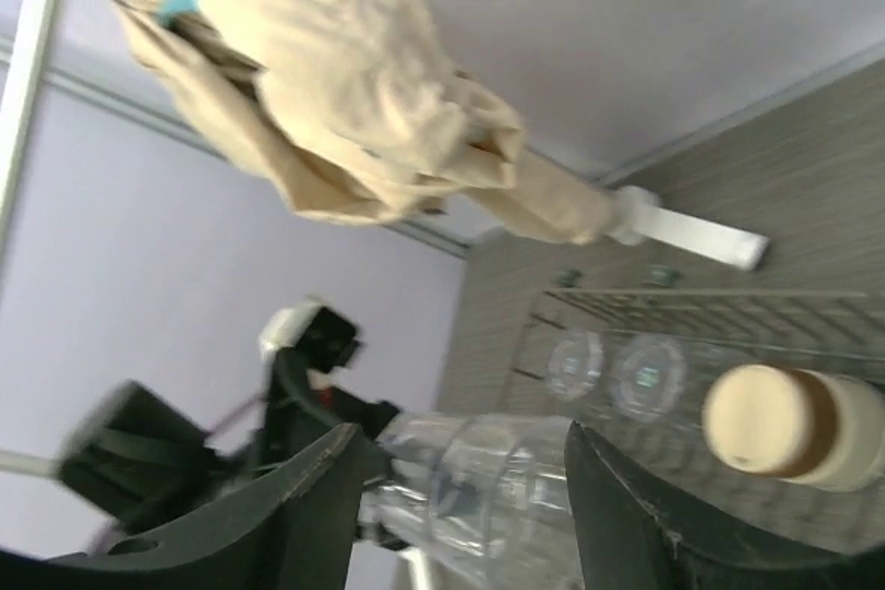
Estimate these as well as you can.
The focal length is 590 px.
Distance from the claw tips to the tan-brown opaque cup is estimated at 25.0 cm.
